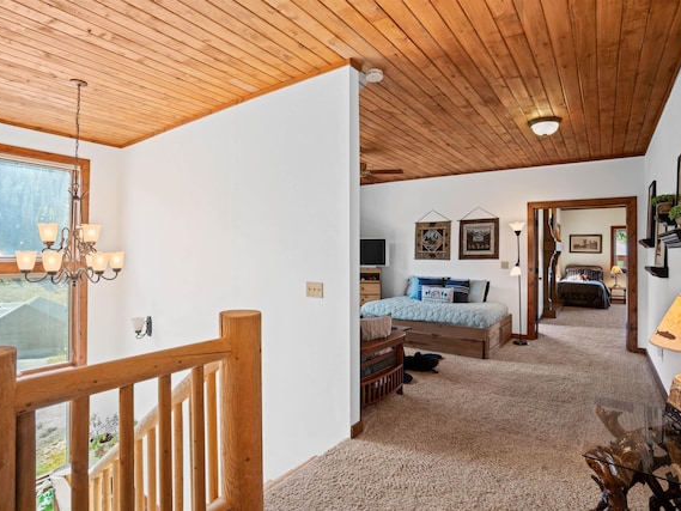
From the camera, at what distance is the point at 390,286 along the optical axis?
7.16m

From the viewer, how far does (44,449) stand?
4338 mm

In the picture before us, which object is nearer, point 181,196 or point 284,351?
point 284,351

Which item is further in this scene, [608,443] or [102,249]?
[102,249]

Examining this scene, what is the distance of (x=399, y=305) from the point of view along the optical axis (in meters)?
5.61

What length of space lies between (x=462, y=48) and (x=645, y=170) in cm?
387

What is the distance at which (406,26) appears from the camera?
2331 millimetres

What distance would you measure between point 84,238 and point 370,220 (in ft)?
16.1

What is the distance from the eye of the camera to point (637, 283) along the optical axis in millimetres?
5115

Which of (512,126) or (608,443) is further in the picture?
(512,126)

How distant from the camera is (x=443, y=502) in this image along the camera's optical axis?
1990 millimetres

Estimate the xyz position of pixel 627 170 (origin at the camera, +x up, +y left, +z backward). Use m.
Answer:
(1.13, -3.81, -5.26)

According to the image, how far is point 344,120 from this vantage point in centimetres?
270

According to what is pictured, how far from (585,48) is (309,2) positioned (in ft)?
5.88

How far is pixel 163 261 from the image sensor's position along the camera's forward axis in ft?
13.8

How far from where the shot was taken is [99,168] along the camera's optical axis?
184 inches

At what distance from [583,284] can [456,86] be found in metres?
7.84

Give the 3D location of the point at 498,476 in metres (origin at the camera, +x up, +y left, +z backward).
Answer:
(-1.23, -0.88, -2.21)

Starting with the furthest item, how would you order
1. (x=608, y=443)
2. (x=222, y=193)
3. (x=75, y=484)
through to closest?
(x=222, y=193)
(x=608, y=443)
(x=75, y=484)

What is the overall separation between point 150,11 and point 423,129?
2829 mm

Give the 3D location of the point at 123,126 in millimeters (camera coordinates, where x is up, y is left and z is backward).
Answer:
(1316, 2204, -4113)

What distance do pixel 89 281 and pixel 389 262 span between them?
14.9ft

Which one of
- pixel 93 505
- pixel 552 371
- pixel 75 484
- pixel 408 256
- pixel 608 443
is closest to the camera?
pixel 75 484
